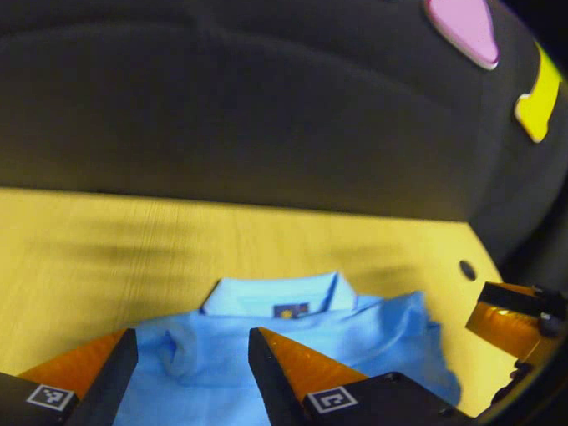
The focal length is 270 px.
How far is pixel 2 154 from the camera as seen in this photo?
17.3 cm

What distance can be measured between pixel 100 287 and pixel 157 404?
14.7cm

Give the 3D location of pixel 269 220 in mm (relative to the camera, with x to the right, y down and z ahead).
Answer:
(-19, 12, 365)

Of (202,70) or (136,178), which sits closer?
(202,70)

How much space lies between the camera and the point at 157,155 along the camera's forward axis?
242mm

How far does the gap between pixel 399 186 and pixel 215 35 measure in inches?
12.32

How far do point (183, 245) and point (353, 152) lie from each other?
0.738ft

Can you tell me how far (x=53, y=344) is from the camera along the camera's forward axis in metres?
0.147

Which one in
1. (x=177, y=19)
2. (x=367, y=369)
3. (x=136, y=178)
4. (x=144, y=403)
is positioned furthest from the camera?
(x=136, y=178)

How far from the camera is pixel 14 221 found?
21.8 cm

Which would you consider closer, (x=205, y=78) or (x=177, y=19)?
(x=177, y=19)

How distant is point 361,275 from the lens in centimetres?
34.1

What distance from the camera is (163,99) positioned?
0.181 meters

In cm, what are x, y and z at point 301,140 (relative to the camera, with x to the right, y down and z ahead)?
(2.0, -7.8, 25.6)

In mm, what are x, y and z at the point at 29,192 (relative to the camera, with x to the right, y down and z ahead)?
(-355, -36, 257)

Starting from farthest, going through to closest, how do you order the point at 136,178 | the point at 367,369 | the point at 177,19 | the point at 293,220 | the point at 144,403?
the point at 293,220
the point at 136,178
the point at 367,369
the point at 144,403
the point at 177,19

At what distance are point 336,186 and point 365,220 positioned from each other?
0.124 metres

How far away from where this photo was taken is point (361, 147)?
27.7 centimetres

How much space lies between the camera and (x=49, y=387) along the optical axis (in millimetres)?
45

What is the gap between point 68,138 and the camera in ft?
0.616

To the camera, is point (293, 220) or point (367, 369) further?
point (293, 220)

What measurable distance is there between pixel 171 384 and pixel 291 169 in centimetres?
26.8

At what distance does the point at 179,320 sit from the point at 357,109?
0.273m
